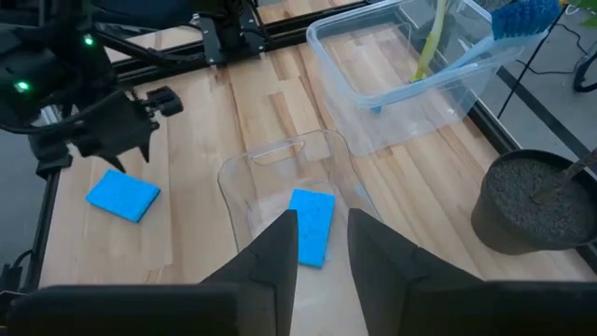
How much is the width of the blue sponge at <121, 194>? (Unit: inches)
about 2.5 in
